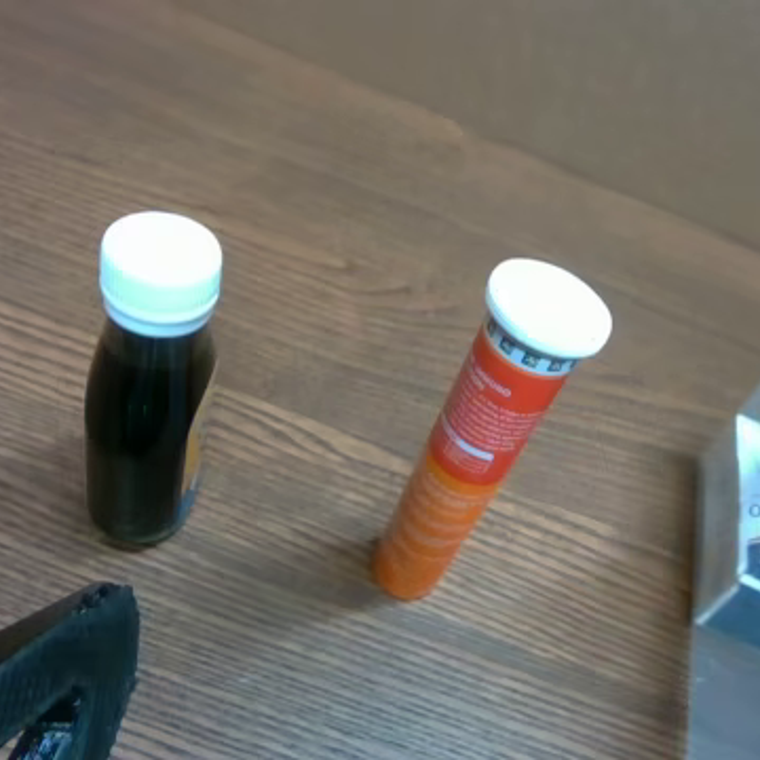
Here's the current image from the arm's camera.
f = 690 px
Which sideways move, left or right, lines the gripper up with the container @ (153, 370)? Answer in JSON.
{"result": "left"}
Which way in the image, up or down, should the robot move the white cap @ (157, 250) to put it at the container @ (153, 370)? Answer in JSON.
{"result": "down"}
Based on this photo, does the white cap @ (157, 250) appear left of the end effector? Answer in JSON.
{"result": true}
Hey, is the orange tube at most 200 millimetres away from the gripper's fingertips if you measure in a straight line? Answer in JSON.
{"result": true}
